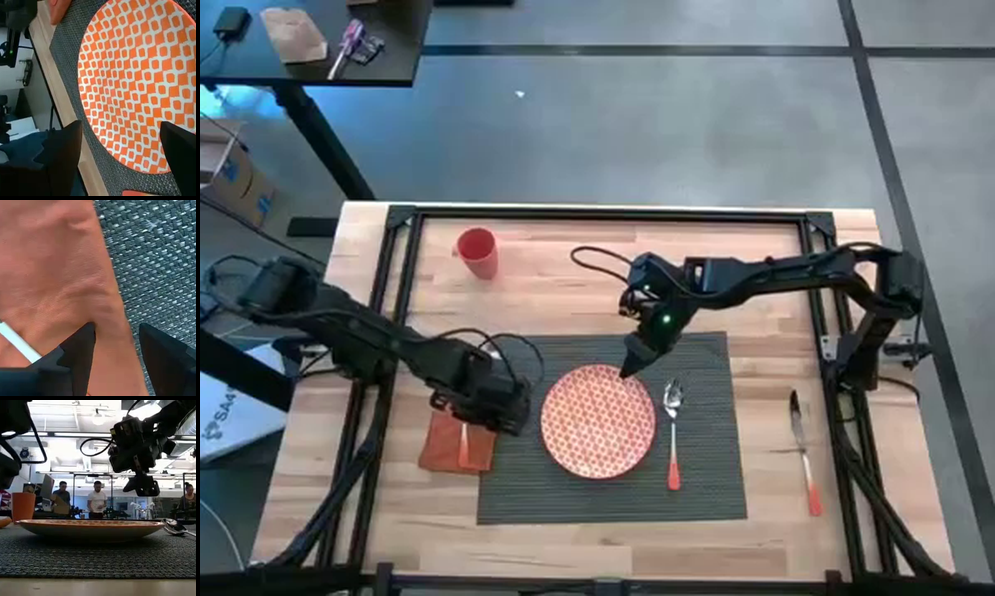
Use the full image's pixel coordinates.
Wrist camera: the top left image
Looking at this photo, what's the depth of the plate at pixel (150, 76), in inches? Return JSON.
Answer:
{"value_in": 7.7}
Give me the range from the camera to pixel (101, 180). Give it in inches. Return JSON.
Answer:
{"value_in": 13.6}
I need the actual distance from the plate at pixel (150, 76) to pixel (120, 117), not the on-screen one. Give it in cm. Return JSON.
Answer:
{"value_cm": 7.9}
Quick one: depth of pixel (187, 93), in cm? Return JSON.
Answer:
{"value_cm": 16.3}
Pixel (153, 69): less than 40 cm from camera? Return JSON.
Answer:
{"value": true}
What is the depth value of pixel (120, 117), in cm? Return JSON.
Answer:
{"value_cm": 25.0}
